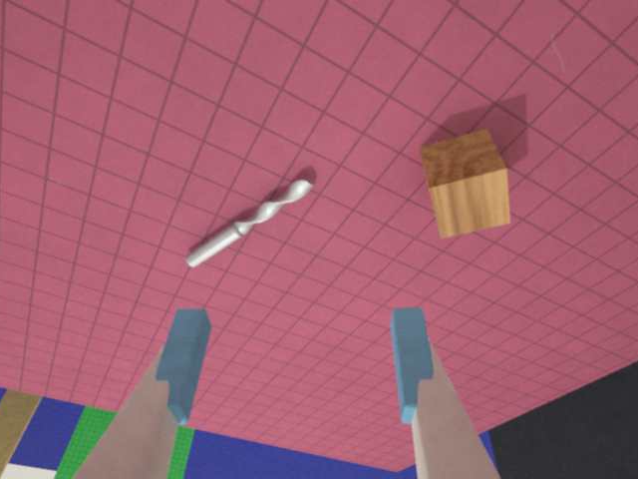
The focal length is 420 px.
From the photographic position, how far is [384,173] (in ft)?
0.780

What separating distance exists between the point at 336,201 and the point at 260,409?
0.306 metres

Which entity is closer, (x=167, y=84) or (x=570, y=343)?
(x=167, y=84)

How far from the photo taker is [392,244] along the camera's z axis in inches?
10.95

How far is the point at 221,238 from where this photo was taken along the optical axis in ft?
0.875

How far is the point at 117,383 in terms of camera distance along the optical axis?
0.430 meters

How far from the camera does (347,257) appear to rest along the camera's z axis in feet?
0.946

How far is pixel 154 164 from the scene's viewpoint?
240 mm

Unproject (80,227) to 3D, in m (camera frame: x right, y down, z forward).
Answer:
(-0.154, -0.008, 0.277)

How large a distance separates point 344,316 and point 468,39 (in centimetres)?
21.9

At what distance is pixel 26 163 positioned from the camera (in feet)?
0.797

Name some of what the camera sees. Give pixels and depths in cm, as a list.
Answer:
- block (467, 184): 19.7 cm

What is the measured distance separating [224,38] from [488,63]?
12.1cm

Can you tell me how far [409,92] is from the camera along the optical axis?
0.669ft

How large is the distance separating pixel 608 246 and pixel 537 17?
169 millimetres

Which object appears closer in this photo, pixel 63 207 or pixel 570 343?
pixel 63 207

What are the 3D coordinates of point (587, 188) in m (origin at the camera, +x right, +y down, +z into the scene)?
(0.157, -0.030, 0.239)
